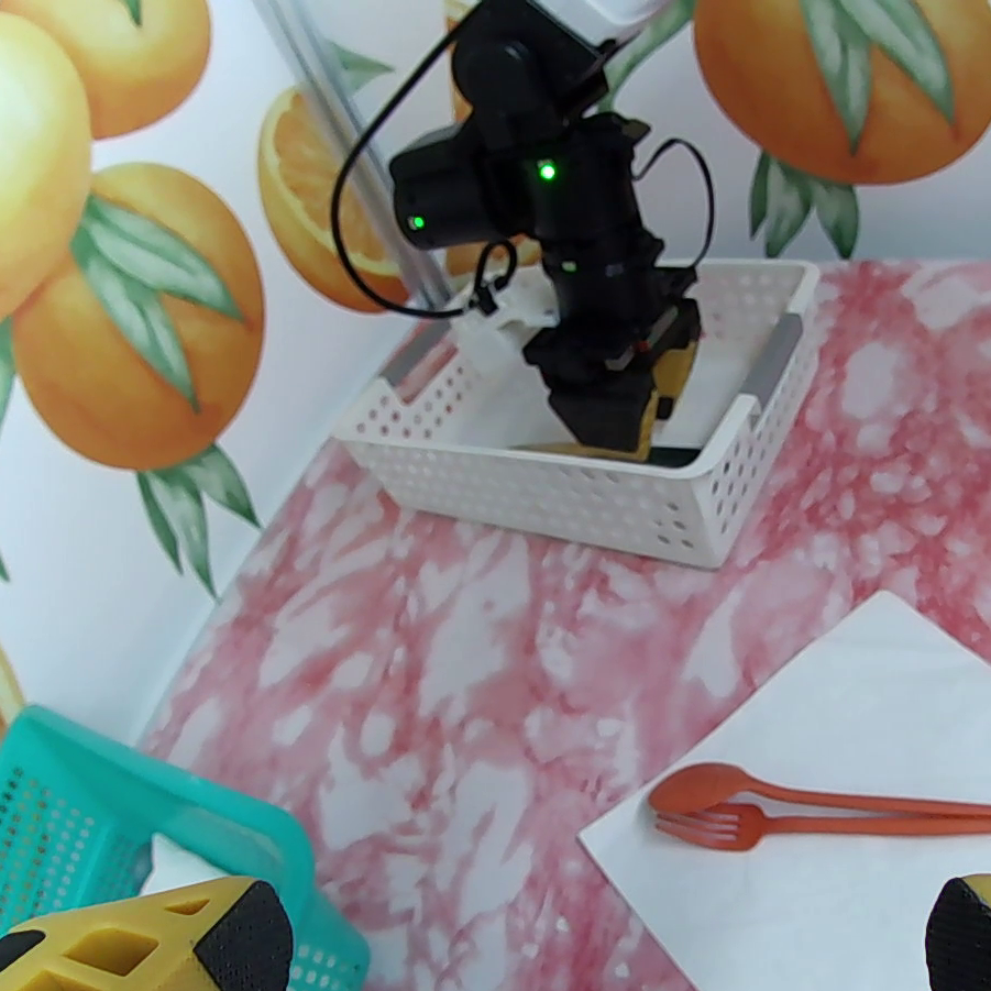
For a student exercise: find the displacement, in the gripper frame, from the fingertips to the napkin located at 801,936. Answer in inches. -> right by 3.6; down by 6.9; forward by 4.2
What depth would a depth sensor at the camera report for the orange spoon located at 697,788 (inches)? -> 12.1
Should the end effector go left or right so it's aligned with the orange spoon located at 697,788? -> right
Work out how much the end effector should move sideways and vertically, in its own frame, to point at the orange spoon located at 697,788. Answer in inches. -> right by 2.1; down by 5.6
